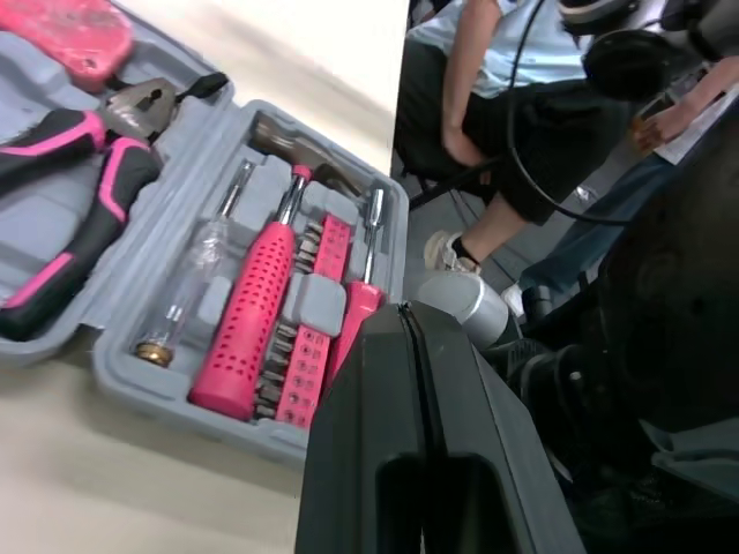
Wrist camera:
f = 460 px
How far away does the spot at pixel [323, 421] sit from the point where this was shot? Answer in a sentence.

It's about 6.8 cm away.

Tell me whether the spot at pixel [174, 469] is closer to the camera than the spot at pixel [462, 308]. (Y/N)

Y.

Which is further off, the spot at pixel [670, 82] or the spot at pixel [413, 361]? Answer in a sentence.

It would be the spot at pixel [670, 82].

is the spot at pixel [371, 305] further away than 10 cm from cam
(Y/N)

Y.

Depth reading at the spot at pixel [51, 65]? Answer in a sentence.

It's 20.1 cm away.

